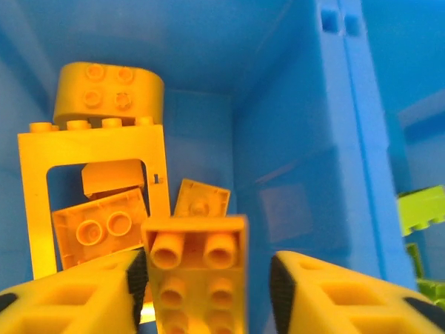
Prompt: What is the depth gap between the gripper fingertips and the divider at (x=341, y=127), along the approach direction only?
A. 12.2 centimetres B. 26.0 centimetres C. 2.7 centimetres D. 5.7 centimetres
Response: C

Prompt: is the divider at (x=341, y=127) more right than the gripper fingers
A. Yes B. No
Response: A

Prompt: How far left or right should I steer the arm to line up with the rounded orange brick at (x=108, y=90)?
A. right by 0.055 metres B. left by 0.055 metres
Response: B

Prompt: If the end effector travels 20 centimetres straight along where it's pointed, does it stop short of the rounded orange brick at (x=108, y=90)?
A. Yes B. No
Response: B

